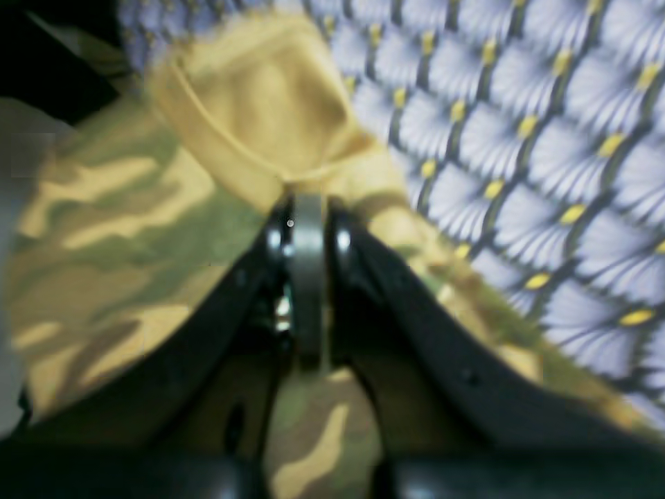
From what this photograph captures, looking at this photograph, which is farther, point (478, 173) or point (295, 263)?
point (478, 173)

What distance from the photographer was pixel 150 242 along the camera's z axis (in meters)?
0.13

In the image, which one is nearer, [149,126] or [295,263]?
[295,263]

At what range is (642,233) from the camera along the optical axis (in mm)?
132

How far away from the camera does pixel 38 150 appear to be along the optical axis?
4.038 feet

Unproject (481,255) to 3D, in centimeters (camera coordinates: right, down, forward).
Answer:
(5.9, 0.2, 15.2)

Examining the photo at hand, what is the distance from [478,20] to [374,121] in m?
0.06

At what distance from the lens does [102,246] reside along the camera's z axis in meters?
0.13

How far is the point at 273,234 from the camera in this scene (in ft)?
0.31

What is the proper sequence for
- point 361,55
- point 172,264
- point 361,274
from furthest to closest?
point 361,55
point 172,264
point 361,274

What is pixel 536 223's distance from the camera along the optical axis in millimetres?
146

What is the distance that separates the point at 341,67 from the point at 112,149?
0.12 meters

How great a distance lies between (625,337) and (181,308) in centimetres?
14.7

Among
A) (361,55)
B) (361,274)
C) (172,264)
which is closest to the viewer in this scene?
(361,274)

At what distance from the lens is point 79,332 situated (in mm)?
123

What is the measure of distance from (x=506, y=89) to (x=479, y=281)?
0.08 metres

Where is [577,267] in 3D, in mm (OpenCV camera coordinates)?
(88, 7, 138)

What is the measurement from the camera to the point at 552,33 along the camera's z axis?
15.5 centimetres

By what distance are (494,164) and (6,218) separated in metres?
1.39

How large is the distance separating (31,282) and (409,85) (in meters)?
0.17

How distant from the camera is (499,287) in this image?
5.81 inches

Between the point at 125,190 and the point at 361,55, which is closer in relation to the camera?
the point at 125,190

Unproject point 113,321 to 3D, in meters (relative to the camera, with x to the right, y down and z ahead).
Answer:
(-0.072, 0.024, 0.123)
